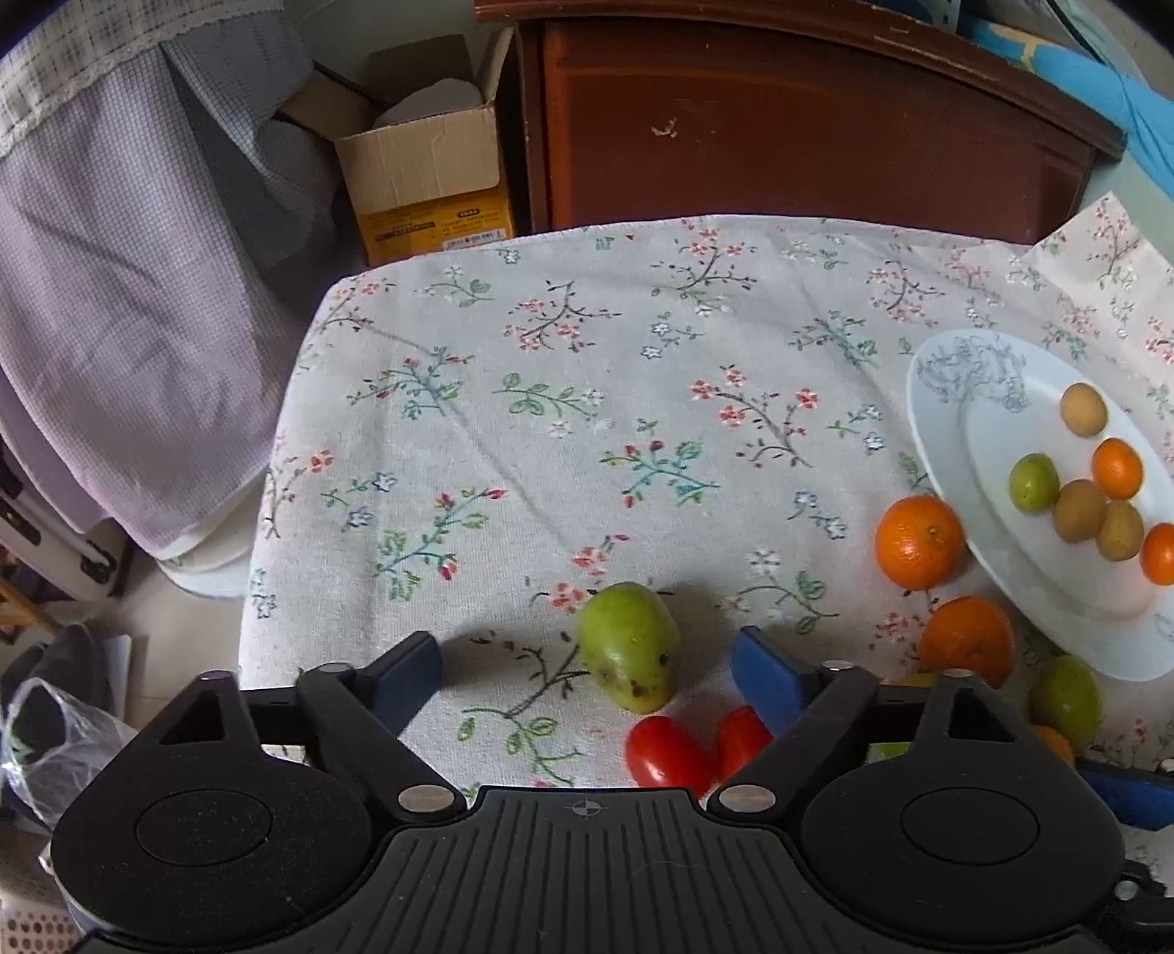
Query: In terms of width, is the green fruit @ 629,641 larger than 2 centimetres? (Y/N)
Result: Y
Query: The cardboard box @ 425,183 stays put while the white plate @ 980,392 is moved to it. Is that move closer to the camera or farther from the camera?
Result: farther
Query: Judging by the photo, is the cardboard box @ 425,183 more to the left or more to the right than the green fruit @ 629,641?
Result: left
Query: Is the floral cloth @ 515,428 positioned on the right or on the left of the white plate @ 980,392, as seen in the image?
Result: left
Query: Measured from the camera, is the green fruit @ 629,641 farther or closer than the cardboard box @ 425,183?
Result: closer
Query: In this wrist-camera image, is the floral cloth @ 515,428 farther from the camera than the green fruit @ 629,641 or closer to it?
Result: farther
